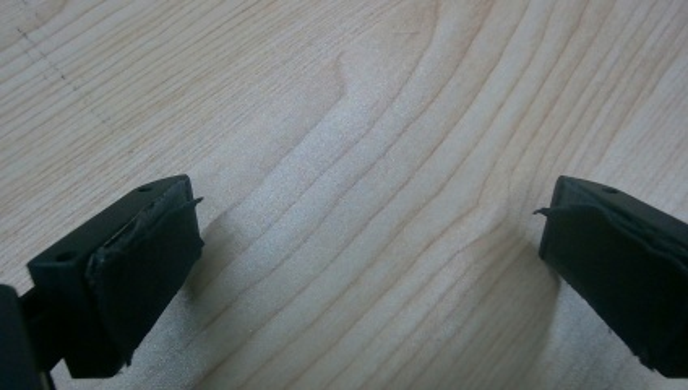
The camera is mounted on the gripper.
Need to know the nearer one: pixel 645,275 or pixel 352,333. Answer in JSON.

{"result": "pixel 645,275"}

How far from the camera would you say pixel 346,353 is, in centimeters? No need to be exact. Answer in JSON.

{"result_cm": 9}

Calculate the distance from pixel 645,275 to pixel 351,28. Measure in centimeters. No need to be exact. Answer in JSON.

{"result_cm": 11}

Could you estimate how far pixel 351,28 is from the camera, in centimeters? No need to be exact. Answer in JSON.

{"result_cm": 13}

how far away is pixel 349,150 from the camera in this shot
Measure in centimeters. No need to be exact. Answer in JSON.

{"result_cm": 11}

Guess how far pixel 674,182 is from the lens. Measure in centimeters. No need to be exact. Answer in JSON.

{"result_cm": 11}

